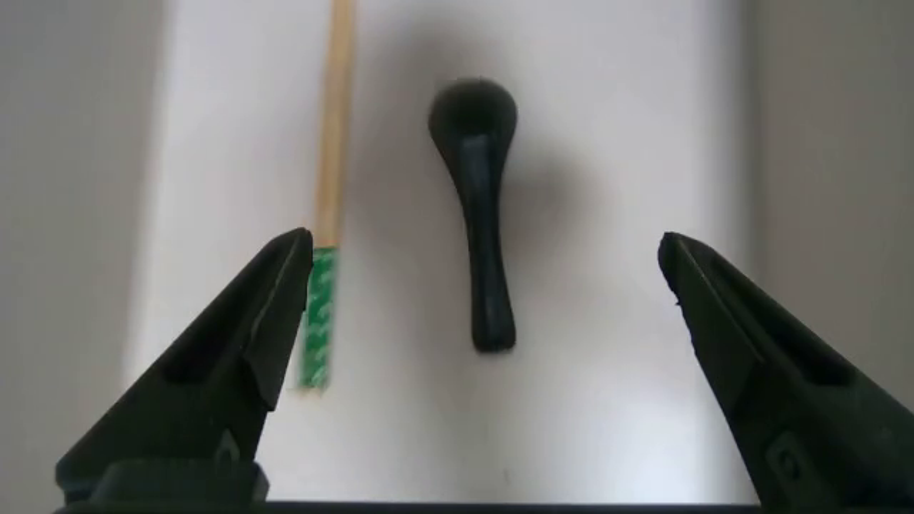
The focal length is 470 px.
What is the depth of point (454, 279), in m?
0.258
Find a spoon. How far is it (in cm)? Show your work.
Position in the image: (480, 227)
Endpoints: (472, 79), (472, 334)
Size in pixels = 334 - 79 = 255 px
Real size ≈ 13.4 cm
Depth = focal length * real size / size in pixels = 470 * 13.4 / 255 = 24.7 cm
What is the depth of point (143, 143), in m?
0.255
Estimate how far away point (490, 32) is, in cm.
26.0
